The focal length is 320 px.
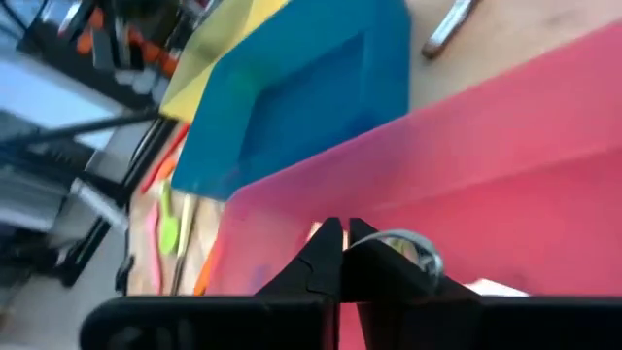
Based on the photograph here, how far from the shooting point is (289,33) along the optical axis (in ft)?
1.190

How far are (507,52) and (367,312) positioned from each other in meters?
0.194

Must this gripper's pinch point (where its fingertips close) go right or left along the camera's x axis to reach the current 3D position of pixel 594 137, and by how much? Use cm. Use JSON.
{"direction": "right", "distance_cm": 12.5}

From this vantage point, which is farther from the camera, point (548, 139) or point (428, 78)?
point (428, 78)

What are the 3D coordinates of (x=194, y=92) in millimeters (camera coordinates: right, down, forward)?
(-178, -126, 471)

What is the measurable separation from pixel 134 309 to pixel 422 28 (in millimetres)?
292

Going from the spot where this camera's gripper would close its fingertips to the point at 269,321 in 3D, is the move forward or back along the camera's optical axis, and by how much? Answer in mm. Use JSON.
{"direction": "back", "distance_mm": 74}

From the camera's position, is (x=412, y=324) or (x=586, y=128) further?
(x=586, y=128)

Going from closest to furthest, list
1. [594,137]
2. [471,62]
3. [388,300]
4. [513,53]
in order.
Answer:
[388,300], [594,137], [513,53], [471,62]

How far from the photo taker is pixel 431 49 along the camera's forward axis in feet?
0.765

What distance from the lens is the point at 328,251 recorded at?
0.257 feet

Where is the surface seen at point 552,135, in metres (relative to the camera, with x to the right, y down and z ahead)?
(0.122, -0.021, 0.159)

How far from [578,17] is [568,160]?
82 mm

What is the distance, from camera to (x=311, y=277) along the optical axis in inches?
2.54

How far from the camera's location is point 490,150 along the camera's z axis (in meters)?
0.168

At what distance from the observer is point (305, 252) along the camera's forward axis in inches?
3.07

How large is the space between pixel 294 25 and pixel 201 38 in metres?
0.302

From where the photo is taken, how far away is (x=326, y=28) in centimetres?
34.6

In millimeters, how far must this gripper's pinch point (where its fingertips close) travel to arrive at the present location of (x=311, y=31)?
305

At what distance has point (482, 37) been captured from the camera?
210 millimetres

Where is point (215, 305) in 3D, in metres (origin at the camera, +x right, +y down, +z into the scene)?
(-0.011, 0.014, 0.034)

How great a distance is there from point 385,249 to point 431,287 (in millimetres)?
19

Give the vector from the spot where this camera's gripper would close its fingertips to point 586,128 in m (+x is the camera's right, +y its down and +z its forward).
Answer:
(0.122, -0.041, 0.041)

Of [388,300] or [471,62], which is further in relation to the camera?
[471,62]

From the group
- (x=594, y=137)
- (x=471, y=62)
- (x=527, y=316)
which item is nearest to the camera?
(x=527, y=316)

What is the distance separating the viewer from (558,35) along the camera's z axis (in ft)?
0.571
